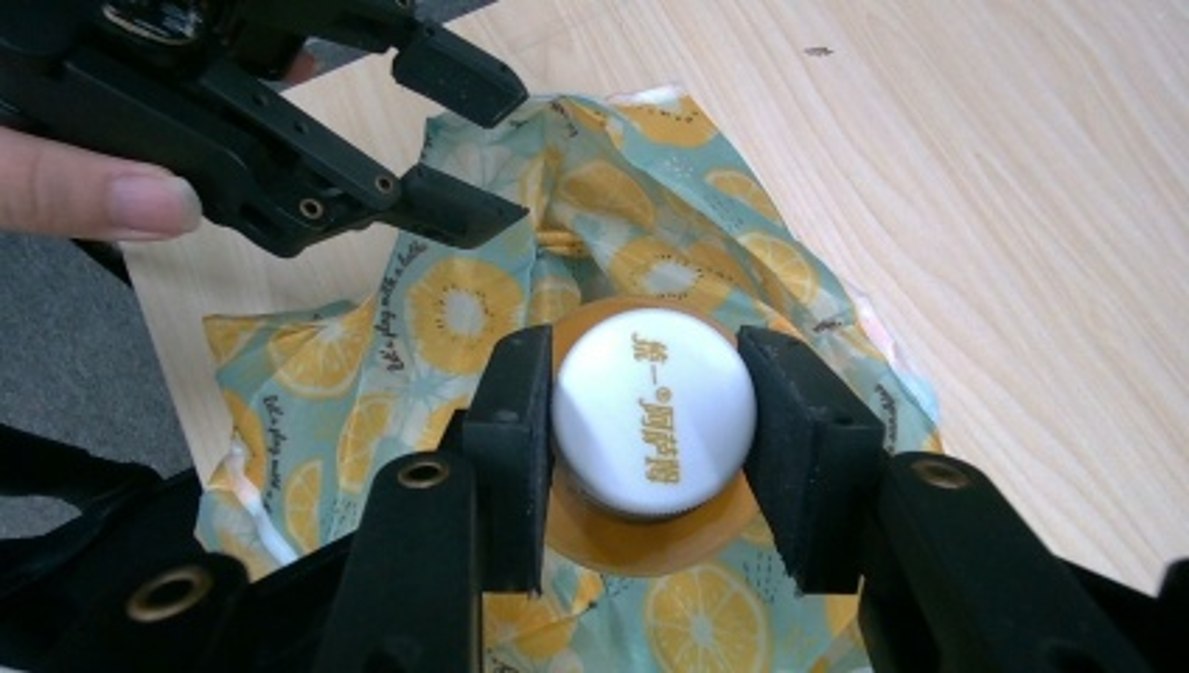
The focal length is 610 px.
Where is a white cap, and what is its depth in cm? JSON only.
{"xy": [654, 396], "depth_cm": 9.1}
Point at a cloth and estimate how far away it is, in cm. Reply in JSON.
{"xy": [349, 377], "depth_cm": 22.1}
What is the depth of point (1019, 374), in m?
0.29
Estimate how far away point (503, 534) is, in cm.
7.5
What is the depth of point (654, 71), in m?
0.33
